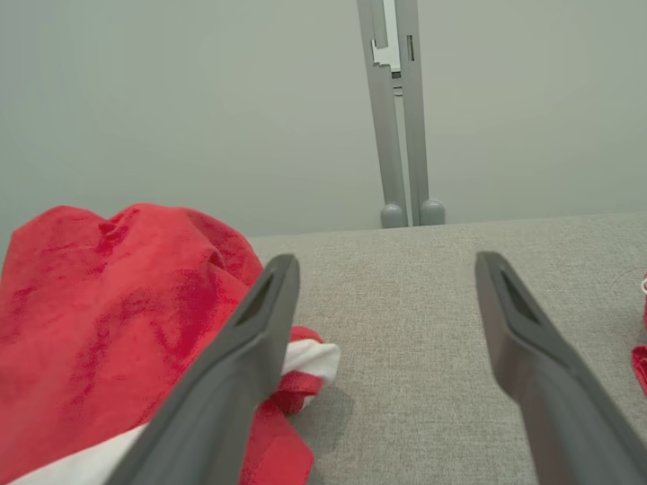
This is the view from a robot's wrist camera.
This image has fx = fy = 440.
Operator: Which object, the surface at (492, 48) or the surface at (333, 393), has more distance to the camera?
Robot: The surface at (492, 48).
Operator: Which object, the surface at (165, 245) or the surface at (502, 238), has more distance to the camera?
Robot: The surface at (502, 238).
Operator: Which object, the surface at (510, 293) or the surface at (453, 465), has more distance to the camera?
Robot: The surface at (453, 465).
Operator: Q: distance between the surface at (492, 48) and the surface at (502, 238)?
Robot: Around 13.7 inches.
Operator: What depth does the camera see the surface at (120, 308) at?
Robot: Around 7.5 inches.
